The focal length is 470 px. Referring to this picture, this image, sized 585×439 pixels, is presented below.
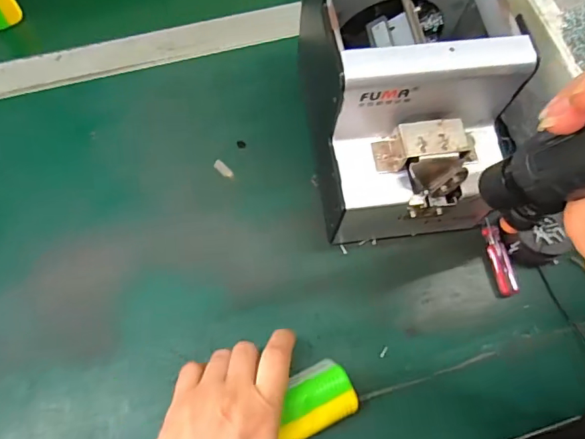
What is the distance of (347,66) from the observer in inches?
10.98

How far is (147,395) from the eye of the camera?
34.4cm

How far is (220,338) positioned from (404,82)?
22.6 cm

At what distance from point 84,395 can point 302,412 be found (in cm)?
16.6

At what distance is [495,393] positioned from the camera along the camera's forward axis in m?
0.36

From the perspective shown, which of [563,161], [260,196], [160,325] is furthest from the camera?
[260,196]

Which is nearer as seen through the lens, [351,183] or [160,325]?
[351,183]

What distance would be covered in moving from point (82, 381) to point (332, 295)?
20.2 centimetres

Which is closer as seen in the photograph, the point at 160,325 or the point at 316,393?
the point at 316,393

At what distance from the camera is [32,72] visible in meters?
0.44

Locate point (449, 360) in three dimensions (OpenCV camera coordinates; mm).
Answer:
(122, 109, 369)

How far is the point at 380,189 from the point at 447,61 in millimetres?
92

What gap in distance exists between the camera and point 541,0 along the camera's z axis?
14.55 inches

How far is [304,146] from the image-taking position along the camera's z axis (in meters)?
0.42

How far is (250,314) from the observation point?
367mm

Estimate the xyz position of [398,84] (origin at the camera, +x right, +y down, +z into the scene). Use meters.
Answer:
(0.065, -0.084, 0.289)

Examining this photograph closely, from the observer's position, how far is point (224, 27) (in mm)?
450

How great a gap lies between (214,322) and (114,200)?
0.457ft

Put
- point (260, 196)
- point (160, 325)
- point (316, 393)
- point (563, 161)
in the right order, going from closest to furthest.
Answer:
point (563, 161)
point (316, 393)
point (160, 325)
point (260, 196)

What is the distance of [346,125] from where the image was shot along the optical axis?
338 millimetres

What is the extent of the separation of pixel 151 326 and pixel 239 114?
20.5 cm

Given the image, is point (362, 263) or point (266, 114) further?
point (266, 114)

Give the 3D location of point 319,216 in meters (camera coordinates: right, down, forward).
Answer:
(0.023, -0.002, 0.402)
